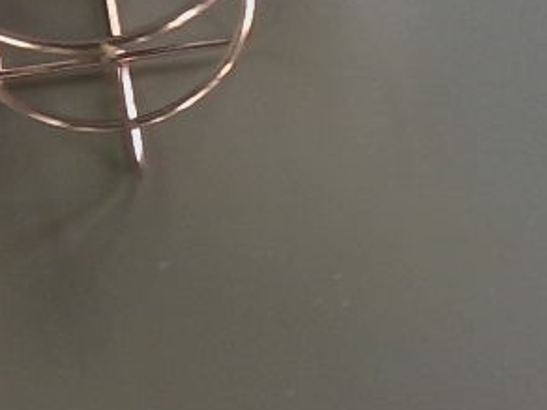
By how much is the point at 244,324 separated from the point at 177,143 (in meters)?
0.067

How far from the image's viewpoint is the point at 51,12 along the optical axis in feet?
1.017

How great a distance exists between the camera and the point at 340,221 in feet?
0.997

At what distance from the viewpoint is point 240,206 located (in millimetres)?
302

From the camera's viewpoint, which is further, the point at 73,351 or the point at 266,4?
the point at 266,4

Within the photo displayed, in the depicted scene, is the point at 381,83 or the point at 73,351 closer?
the point at 73,351

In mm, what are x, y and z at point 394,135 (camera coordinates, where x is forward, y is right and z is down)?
(312, 44, -25)

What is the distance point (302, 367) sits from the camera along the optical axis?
0.959ft

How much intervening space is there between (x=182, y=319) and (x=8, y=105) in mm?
95

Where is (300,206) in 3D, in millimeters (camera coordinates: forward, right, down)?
(304, 9, 1)

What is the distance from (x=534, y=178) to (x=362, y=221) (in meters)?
0.066

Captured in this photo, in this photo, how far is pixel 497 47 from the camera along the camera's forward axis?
32.3cm

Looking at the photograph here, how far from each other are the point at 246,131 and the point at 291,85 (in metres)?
0.024

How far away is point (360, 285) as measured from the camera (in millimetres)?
300

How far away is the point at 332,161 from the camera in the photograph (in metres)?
0.308

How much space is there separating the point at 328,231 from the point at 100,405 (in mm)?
94

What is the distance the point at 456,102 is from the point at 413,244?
0.056m

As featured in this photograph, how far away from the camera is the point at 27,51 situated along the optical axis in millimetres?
304

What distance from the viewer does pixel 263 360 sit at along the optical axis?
29.2 cm

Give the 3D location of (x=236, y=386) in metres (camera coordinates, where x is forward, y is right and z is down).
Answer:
(0.289, -0.012, 0.059)
